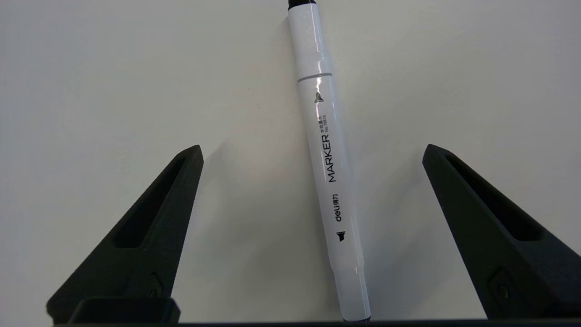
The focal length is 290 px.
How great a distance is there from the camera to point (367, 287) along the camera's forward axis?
141mm

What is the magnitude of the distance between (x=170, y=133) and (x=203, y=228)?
50 mm

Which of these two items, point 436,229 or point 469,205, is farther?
point 436,229

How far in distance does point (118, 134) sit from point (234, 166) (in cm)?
6.2

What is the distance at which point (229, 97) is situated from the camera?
144mm

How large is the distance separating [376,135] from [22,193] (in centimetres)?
18.4

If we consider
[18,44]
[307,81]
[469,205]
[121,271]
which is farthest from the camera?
[18,44]

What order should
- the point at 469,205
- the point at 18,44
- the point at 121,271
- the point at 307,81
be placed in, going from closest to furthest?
the point at 121,271, the point at 469,205, the point at 307,81, the point at 18,44

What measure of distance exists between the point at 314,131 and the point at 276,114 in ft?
0.08

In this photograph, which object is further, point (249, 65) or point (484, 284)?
point (249, 65)

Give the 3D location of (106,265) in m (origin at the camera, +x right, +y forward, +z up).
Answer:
(-0.043, 0.067, -0.023)

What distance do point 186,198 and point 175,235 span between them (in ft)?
0.05

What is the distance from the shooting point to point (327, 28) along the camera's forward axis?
0.453ft

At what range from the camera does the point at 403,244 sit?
0.14 m

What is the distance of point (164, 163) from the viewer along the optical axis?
147 mm

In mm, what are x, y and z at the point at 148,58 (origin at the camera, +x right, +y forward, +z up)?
(-73, 145, 54)

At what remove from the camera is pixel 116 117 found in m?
0.15

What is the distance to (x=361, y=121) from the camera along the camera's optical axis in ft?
0.45

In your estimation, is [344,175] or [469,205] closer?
[469,205]

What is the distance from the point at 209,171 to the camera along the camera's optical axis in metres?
0.15

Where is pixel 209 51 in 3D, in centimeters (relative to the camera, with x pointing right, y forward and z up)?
(-4.2, 14.3, 5.7)

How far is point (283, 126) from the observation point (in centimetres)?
14.2

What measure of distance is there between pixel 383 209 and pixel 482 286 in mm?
58
